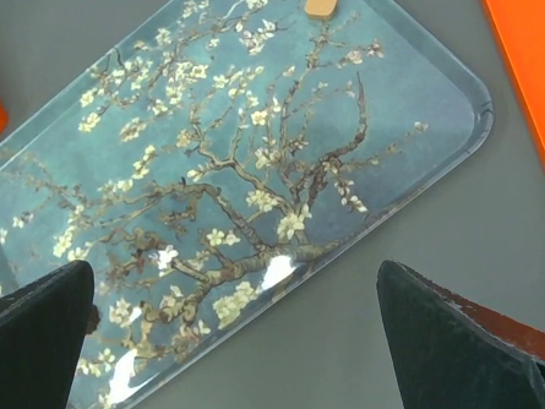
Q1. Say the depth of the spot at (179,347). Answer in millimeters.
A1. 398 mm

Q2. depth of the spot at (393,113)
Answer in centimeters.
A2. 40.3 cm

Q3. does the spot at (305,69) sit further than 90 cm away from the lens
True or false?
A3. false

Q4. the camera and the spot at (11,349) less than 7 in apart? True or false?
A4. true

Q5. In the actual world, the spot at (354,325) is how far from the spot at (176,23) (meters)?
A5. 0.342 m

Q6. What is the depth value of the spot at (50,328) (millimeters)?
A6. 113 mm

